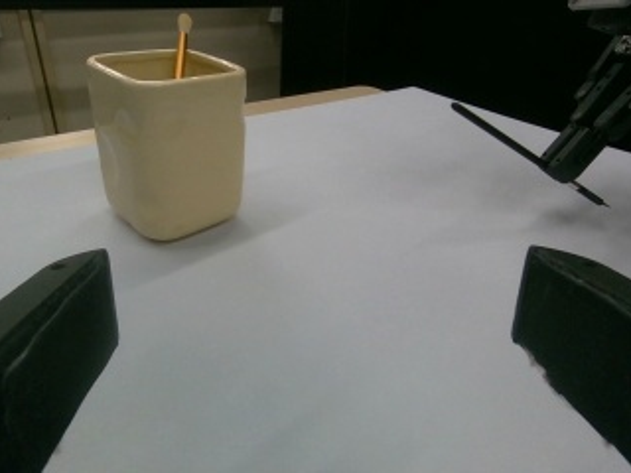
Work out how long the cream square cup is. (Unit: centimetres) Answer in JSON.
Answer: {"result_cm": 13.6}
will need to grip the cream square cup, how wide is it
(Unit: centimetres) Answer in JSON.
Answer: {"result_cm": 9.6}
